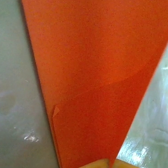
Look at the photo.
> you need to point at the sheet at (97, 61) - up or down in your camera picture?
In the camera picture, the vertical way to aim at the sheet at (97, 61) is up.
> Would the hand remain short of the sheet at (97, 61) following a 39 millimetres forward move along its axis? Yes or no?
no
